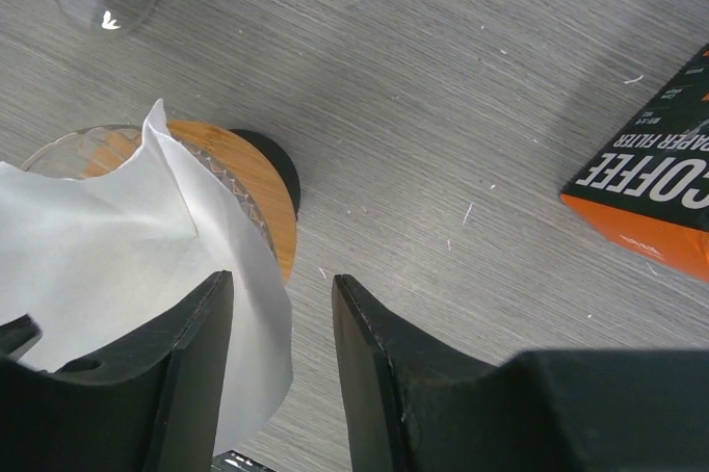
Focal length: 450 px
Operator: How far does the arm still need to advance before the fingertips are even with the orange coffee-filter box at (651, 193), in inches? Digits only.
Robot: 3
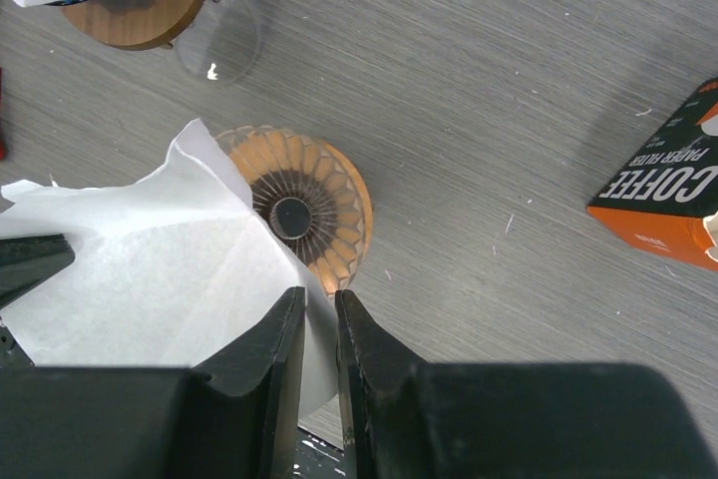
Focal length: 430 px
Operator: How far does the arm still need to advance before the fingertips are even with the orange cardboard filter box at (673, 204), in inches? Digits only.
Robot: 4
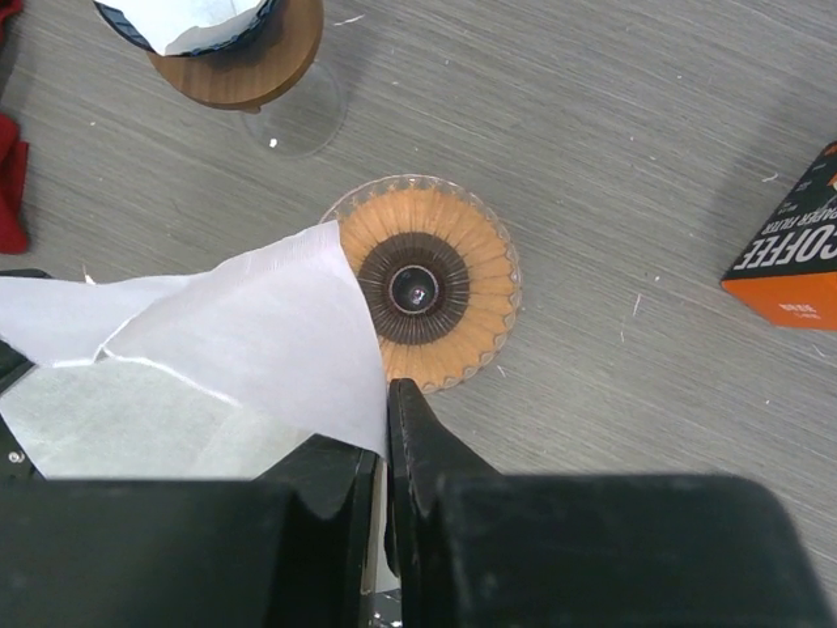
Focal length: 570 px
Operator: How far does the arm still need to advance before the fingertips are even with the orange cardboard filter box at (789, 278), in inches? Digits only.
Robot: 6
